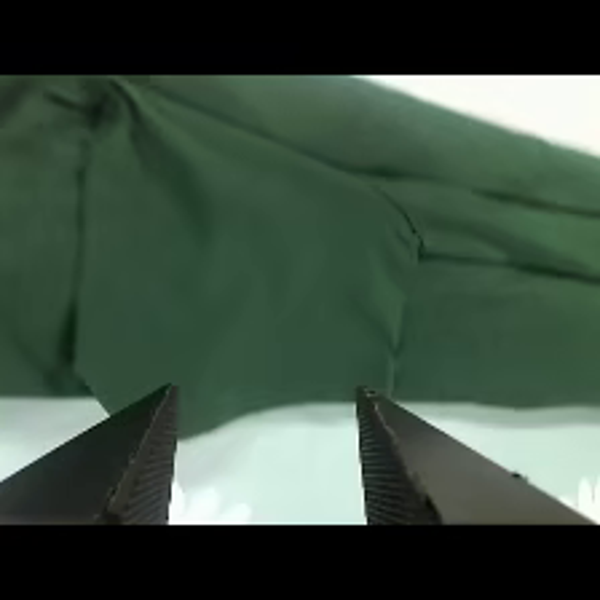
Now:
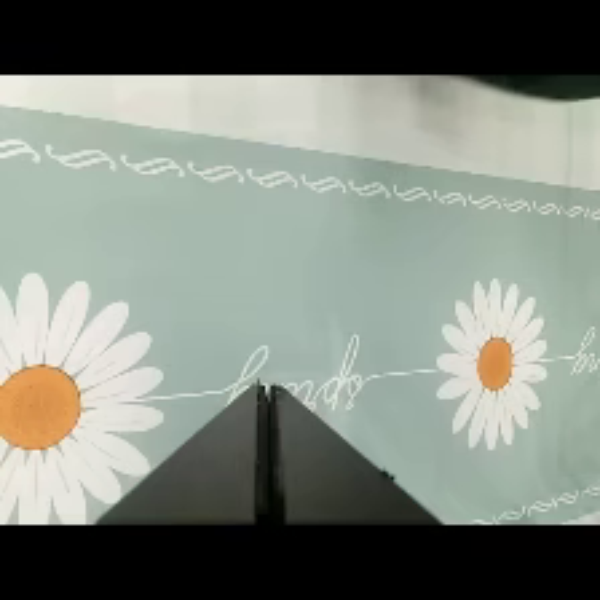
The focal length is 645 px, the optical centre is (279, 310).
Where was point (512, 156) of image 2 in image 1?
out of view
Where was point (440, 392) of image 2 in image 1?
out of view
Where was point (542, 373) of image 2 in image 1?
out of view
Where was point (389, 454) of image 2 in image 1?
out of view
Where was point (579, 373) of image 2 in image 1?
out of view
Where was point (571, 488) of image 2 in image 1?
out of view
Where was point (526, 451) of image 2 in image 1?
out of view
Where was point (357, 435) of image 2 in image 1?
out of view
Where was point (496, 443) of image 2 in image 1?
out of view
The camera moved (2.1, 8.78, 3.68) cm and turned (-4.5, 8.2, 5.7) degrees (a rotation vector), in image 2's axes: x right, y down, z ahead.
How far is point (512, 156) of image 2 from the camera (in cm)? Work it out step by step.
Match in image 1: out of view, so can't triangulate
Estimated depth ~ 45.9 cm
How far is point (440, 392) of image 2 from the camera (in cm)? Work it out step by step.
Match in image 1: out of view, so can't triangulate
Estimated depth ~ 42.6 cm
